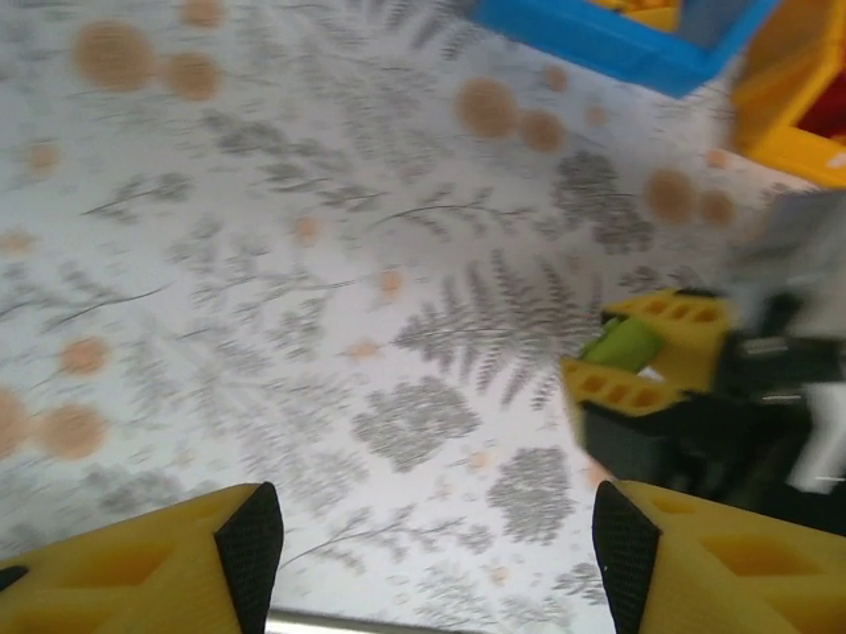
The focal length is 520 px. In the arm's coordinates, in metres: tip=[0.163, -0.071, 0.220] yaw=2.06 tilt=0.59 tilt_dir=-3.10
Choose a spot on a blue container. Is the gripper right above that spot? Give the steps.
Blue container: at (576, 32)
Going straight down, the gripper lands at: (332, 404)
Error right in the image ≈ 0.138 m
Error up in the image ≈ 0.215 m
Image right, in the arm's axes = (cos(yaw), sin(yaw)) = (cos(2.06), sin(2.06)) = (-0.470, 0.883)
Image up, in the arm's axes = (-sin(yaw), cos(yaw)) = (-0.883, -0.470)
Move = error right × image right + error up × image up = 0.138 × (-0.470, 0.883) + 0.215 × (-0.883, -0.470) = (-0.255, 0.021) m
Target = tip + move = (0.163, -0.071) + (-0.255, 0.021) = (-0.092, -0.050) m
Distance to move = √((-0.255)² + 0.021²) = 0.256 m
Lined up (within 0.02 m)? 0.256 ≥ 0.02, so no
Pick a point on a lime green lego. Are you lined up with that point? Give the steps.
Lime green lego: at (627, 344)
Going straight down, the gripper lands at: (332, 404)
Error right in the image ≈ 0.119 m
Error up in the image ≈ 0.031 m
Image right, in the arm's axes = (cos(yaw), sin(yaw)) = (cos(2.06), sin(2.06)) = (-0.470, 0.883)
Image up, in the arm's axes = (-sin(yaw), cos(yaw)) = (-0.883, -0.470)
Move = error right × image right + error up × image up = 0.119 × (-0.470, 0.883) + 0.031 × (-0.883, -0.470) = (-0.083, 0.091) m
Target = tip + move = (0.163, -0.071) + (-0.083, 0.091) = (0.080, 0.020) m
Distance to move = √((-0.083)² + 0.091²) = 0.123 m
Lined up (within 0.02 m)? 0.123 ≥ 0.02, so no
